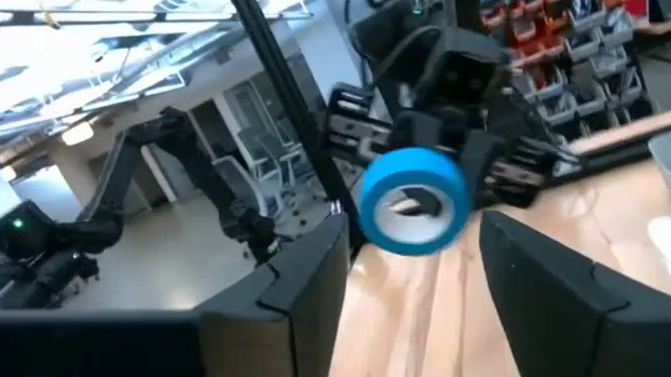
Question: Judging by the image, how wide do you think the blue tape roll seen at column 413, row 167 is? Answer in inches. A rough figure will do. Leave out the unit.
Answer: 2

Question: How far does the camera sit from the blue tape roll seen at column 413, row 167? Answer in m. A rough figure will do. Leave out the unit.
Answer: 0.22

